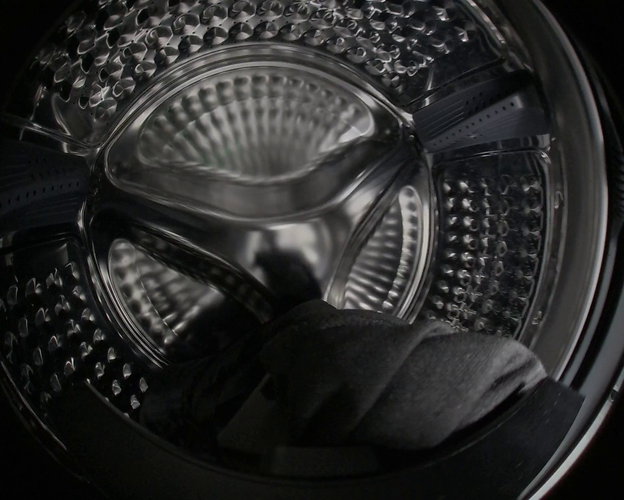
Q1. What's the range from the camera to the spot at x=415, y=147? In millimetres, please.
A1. ~207 mm

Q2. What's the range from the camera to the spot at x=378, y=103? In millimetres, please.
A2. ~188 mm

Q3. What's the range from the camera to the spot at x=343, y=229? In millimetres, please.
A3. ~176 mm

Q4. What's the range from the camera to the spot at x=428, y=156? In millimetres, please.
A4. ~211 mm

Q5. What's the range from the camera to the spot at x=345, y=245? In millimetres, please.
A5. ~180 mm

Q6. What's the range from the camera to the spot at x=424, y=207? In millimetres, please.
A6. ~254 mm

